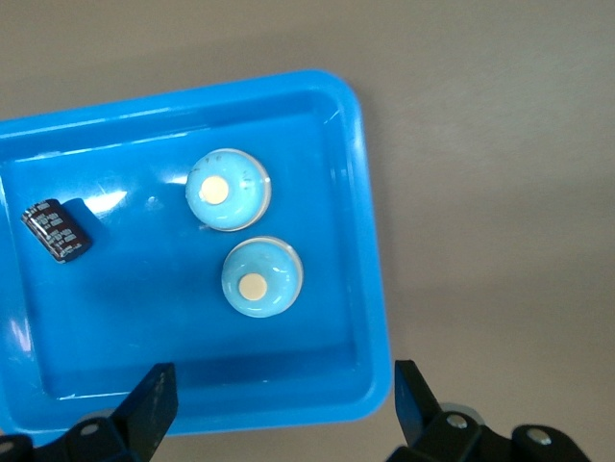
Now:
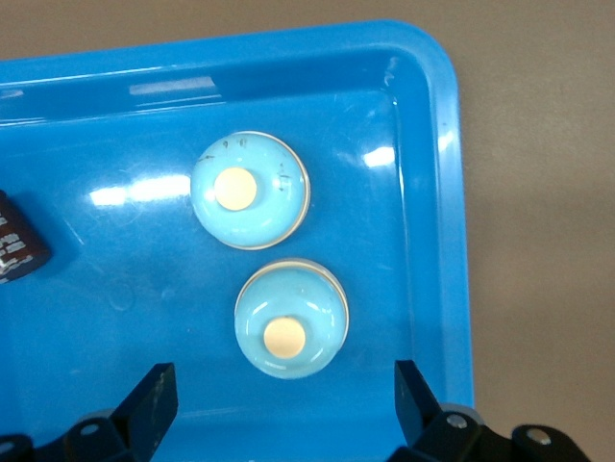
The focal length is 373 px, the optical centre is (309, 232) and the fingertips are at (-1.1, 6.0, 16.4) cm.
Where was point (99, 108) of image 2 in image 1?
[120, 138]
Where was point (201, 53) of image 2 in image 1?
[187, 98]
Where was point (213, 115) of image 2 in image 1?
[199, 138]
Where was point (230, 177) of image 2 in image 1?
[210, 183]
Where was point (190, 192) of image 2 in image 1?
[186, 194]
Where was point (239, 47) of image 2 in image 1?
[213, 93]
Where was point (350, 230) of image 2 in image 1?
[300, 214]
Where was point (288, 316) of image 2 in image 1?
[255, 273]
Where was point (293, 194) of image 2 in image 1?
[256, 191]
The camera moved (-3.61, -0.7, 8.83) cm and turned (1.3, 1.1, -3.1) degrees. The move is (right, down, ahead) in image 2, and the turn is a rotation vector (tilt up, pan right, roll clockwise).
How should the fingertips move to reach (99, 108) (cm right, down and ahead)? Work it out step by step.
Match in image 1: (120, 138)
Lens distortion: small
With the camera's turn undone = (120, 138) rotated by (-1.3, -1.1, 3.1) degrees = (117, 136)
Shift in y = 136 - 108 = 28 px
Pixels from centre = 136 - 232 = -96 px
Depth = (focal length * move down - pixels from centre * move ahead) / shift = (373 * (-0.7) - (-96) * 8.83) / 28 = (-261.1 - (-847.68)) / 28 = 586.58 / 28 = 20.9 cm
Right of the camera ≈ -11.9 cm
Down from the camera ≈ -7.1 cm
From the fingertips = (right, down, depth) - fingertips = (-11.9, -7.1, 20.9) - (-1.1, 6.0, 16.4) = (-10.8, -13.1, 4.5) cm
Between the fingers? no
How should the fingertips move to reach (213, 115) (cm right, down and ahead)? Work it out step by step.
Match in image 1: (199, 138)
Lens distortion: small
With the camera's turn undone = (199, 138) rotated by (-1.3, -1.1, 3.1) degrees = (197, 140)
Shift in y = 140 - 115 = 25 px
Pixels from centre = 140 - 232 = -92 px
Depth = (focal length * move down - pixels from centre * move ahead) / shift = (373 * (-0.7) - (-92) * 8.83) / 25 = (-261.1 - (-812.36)) / 25 = 551.26 / 25 = 22.1 cm
Right of the camera = (x - centre x) * depth / focal length = (213 - 309) * 22.1 / 373 = -5.7 cm
Down from the camera = (y - centre y) * depth / focal length = (115 - 232) * 22.1 / 373 = -6.9 cm
From the fingertips = (right, down, depth) - fingertips = (-5.7, -6.9, 22.1) - (-1.1, 6.0, 16.4) = (-4.6, -12.9, 5.7) cm
Between the fingers? no
